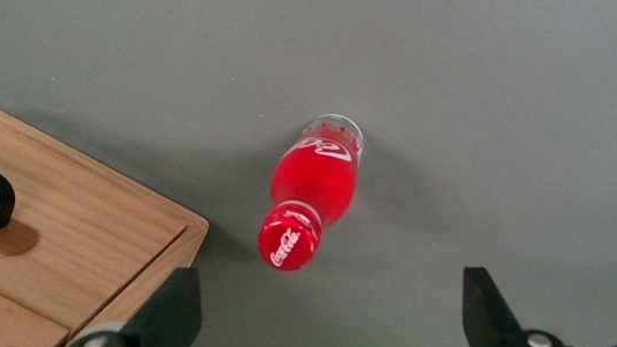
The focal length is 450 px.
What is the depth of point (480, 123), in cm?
38.2
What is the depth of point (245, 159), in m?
0.400
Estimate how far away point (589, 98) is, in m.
0.373
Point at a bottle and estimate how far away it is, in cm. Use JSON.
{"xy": [314, 180], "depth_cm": 25.8}
